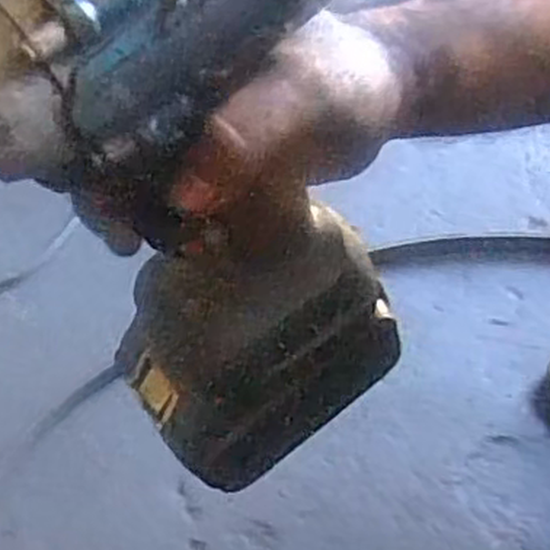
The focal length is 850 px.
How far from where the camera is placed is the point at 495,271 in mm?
811

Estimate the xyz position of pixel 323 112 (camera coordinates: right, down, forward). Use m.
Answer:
(0.015, -0.050, 0.258)

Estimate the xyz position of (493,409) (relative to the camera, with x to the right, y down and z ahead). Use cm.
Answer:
(18.2, 11.0, 73.0)

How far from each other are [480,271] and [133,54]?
64.2 cm

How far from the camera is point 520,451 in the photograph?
2.332ft

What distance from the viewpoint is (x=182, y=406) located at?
36.3 cm

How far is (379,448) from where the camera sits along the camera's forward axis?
697 mm

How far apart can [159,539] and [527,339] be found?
1.183 ft

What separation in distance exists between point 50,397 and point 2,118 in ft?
1.640

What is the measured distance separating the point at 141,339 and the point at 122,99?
168 millimetres

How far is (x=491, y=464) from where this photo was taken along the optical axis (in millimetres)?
702

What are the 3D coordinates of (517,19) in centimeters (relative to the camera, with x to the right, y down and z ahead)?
(8.8, -9.3, 30.4)

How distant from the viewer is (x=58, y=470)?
0.654 metres

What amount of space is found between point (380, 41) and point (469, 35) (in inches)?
1.37

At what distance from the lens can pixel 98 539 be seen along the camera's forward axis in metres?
0.640

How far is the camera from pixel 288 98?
0.826 ft

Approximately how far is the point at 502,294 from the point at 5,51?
0.657 meters

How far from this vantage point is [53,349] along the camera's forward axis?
70.1 centimetres
